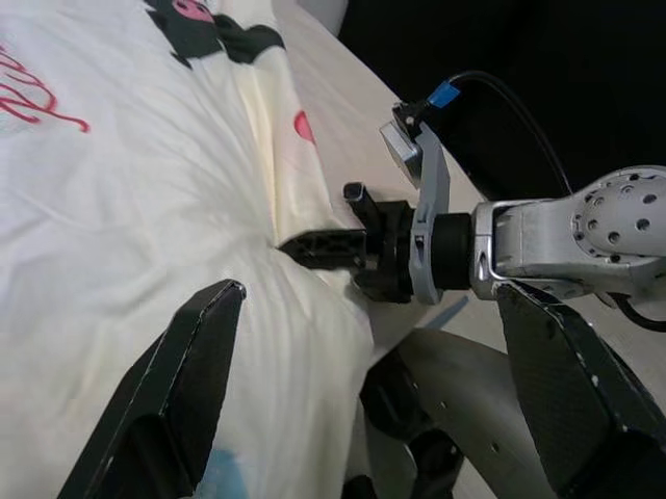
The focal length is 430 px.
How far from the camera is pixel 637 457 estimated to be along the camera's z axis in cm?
6.6

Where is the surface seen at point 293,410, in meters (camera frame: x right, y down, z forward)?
(-0.021, 0.077, 0.200)

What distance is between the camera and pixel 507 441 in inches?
11.57

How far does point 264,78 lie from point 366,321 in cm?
23.3

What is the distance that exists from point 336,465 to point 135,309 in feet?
0.423

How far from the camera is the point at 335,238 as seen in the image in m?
0.270

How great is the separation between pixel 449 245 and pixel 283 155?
0.430 ft

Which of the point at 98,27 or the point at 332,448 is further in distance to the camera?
the point at 98,27

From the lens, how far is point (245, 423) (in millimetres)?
183

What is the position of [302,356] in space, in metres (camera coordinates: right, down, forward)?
(-0.017, 0.053, 0.209)

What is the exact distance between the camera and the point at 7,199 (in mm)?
177

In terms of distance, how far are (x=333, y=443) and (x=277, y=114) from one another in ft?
0.782

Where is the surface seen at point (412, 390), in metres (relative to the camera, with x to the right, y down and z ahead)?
(0.065, 0.123, 0.367)

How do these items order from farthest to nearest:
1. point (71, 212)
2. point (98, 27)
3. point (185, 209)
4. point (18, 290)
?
1. point (98, 27)
2. point (185, 209)
3. point (71, 212)
4. point (18, 290)

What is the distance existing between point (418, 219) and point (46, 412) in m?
0.203

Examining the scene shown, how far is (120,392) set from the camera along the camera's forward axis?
70 mm

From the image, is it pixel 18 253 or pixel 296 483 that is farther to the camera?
pixel 296 483

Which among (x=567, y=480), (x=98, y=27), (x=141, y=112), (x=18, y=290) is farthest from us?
(x=98, y=27)

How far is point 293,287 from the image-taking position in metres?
0.222

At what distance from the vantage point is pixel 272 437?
191 mm

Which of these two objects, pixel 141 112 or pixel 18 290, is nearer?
pixel 18 290

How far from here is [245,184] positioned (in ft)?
0.823

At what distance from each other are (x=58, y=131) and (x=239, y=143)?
3.92 inches
